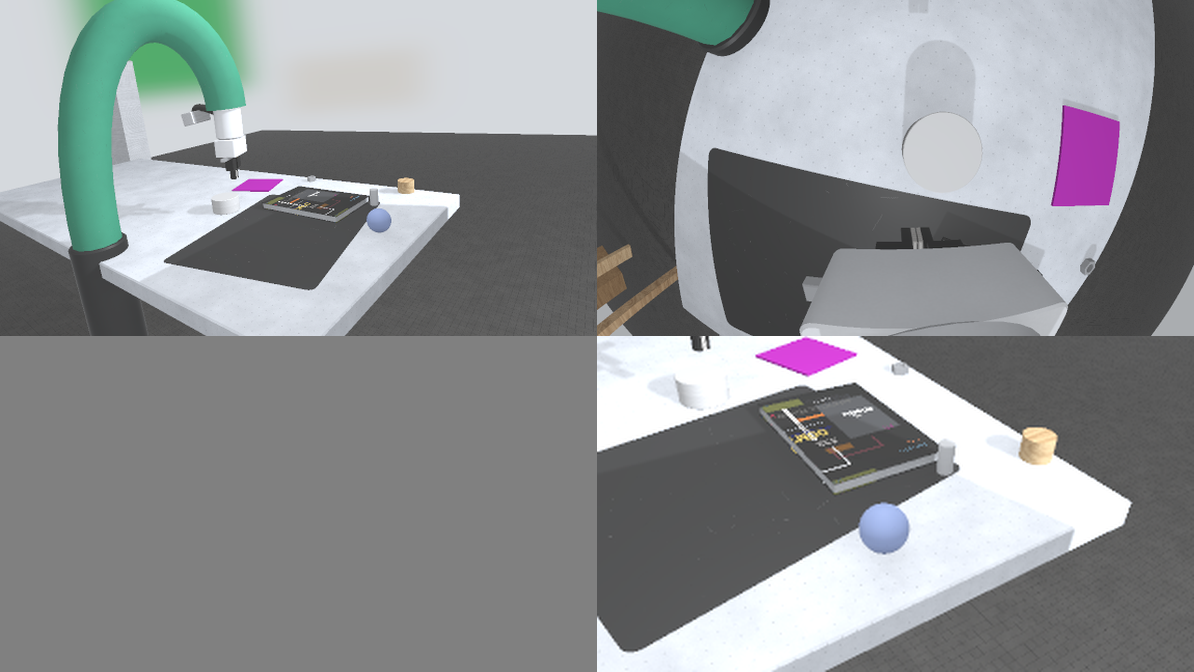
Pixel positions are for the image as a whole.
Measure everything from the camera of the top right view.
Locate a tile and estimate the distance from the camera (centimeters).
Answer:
(1085, 159), 18.7 centimeters

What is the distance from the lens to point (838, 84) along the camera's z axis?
0.594 feet

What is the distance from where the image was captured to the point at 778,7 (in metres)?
0.168

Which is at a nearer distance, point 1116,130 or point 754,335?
point 1116,130

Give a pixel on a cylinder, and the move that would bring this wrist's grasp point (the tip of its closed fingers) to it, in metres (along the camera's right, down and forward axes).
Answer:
(942, 153), offset (0.022, -0.047, 0.039)

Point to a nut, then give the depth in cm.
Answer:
(1090,267), 20.7 cm

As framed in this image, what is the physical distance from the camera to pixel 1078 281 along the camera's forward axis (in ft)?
0.707

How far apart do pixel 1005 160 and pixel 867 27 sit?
0.167 meters

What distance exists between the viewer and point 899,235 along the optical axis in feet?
0.660

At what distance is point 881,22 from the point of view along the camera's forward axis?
17.3 centimetres

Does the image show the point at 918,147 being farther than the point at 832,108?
No

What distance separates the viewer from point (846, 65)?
179 millimetres

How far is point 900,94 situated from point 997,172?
0.351ft

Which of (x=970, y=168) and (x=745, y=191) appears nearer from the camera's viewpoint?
(x=970, y=168)

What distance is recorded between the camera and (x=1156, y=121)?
0.802 metres

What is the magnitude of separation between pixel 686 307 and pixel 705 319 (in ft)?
0.149

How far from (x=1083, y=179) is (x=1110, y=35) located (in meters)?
0.189

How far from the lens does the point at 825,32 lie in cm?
17.4

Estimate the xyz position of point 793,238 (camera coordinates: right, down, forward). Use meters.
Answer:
(-0.098, 0.067, 0.202)

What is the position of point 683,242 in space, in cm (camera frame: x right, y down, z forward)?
(-27.9, 9.9, 20.8)
